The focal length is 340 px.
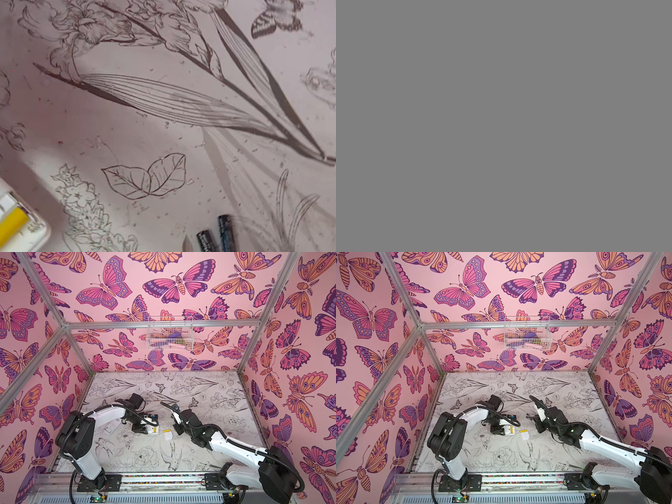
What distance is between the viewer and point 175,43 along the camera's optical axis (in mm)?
339

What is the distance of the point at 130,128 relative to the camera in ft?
0.932

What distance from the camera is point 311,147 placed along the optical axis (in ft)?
0.938

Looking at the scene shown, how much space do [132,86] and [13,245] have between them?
0.156m

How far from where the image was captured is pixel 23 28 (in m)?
0.335

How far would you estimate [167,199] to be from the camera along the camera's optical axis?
0.828ft

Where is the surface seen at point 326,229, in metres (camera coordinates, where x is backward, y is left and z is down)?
(-0.247, -0.122, 0.075)

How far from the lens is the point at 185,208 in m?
0.249

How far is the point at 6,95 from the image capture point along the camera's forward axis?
0.962ft

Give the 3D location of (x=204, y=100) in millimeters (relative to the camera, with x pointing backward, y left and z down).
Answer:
(-305, -33, -20)

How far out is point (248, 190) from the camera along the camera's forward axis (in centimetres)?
26.1

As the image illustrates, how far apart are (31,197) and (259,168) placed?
177 mm

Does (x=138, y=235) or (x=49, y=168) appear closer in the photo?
(x=138, y=235)

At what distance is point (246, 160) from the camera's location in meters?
0.274

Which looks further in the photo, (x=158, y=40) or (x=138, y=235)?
(x=158, y=40)

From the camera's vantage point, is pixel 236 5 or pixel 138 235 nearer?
pixel 138 235

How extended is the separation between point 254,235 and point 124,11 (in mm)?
240

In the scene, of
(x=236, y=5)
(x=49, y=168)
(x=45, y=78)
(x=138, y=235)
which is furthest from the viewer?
(x=236, y=5)

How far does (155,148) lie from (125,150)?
2.4 centimetres

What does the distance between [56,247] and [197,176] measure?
0.113 metres

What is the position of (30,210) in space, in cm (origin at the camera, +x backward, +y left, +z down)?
(-21.5, 8.7, 5.1)

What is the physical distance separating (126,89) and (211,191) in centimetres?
11.5

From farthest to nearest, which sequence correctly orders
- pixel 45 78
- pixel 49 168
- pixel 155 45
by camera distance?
pixel 155 45
pixel 45 78
pixel 49 168
